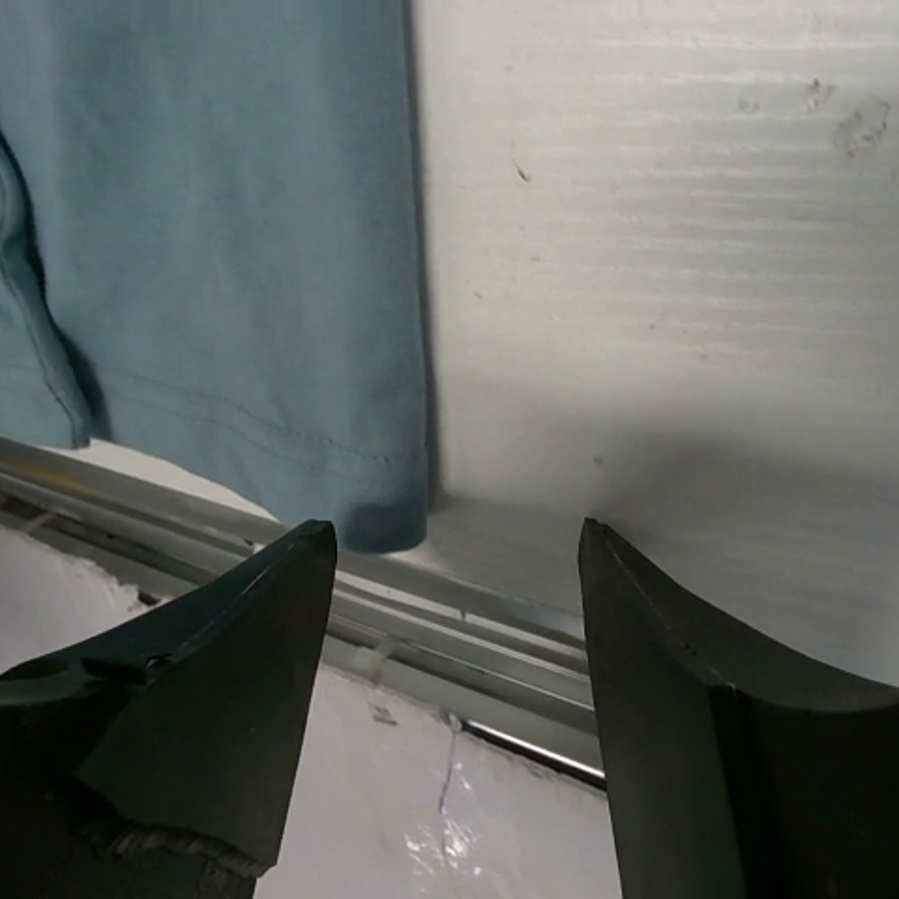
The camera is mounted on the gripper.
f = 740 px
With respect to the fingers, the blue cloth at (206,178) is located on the left.
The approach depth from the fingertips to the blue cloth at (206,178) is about 5.3 centimetres.
